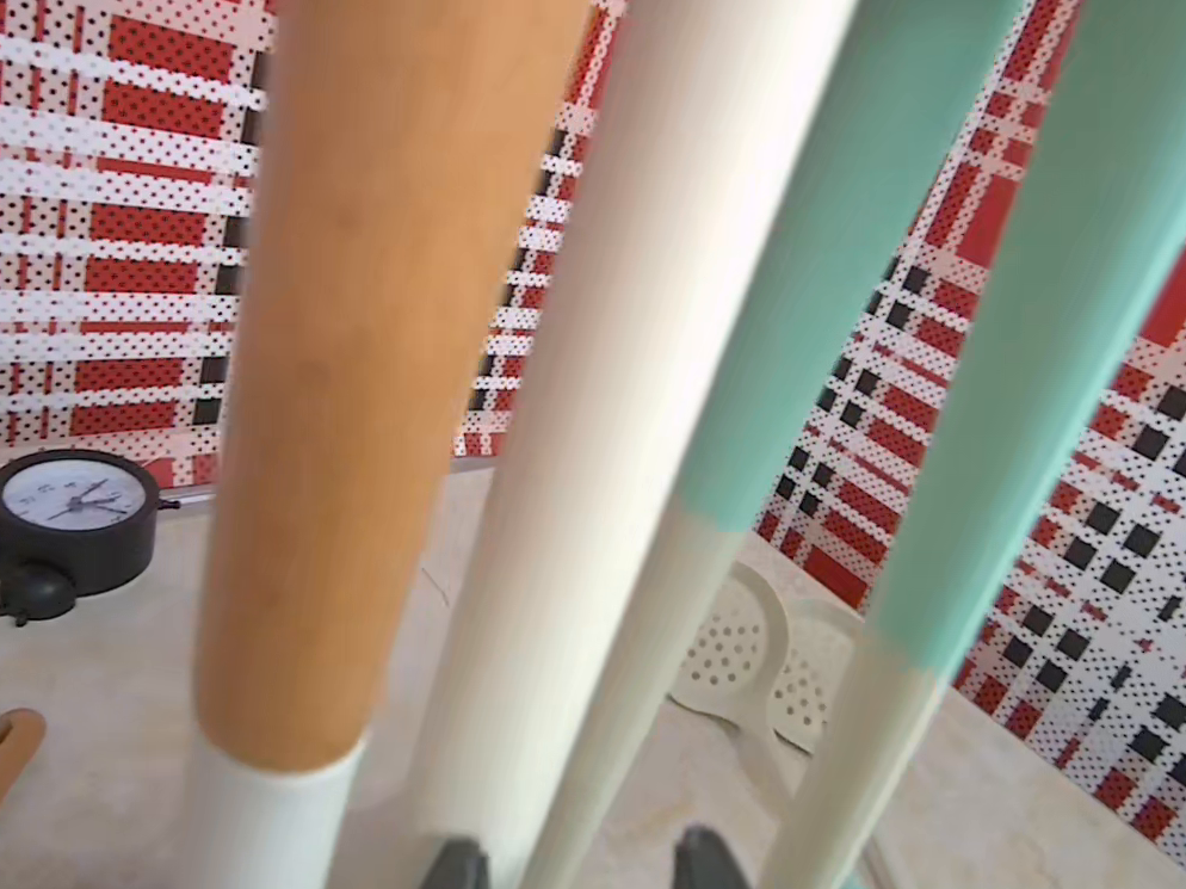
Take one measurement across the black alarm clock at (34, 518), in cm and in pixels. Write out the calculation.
Physical span ≈ 9.0 cm
Opposite edges: (7, 464), (75, 600)
Span in the image = √((75 - 7)² + (600 - 464)²) = 152 px
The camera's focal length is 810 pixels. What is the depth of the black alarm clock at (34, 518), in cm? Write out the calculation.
Distance from the camera = focal length · physical span / span in the image = 810 · 9.0 / 152 = 48.0 cm
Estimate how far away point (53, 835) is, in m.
0.344
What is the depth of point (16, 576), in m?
0.431
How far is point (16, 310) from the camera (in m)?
0.482
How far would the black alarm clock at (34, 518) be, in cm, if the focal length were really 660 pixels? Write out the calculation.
Distance from the camera = focal length · physical span / span in the image = 660 · 9.0 / 152 = 39.1 cm
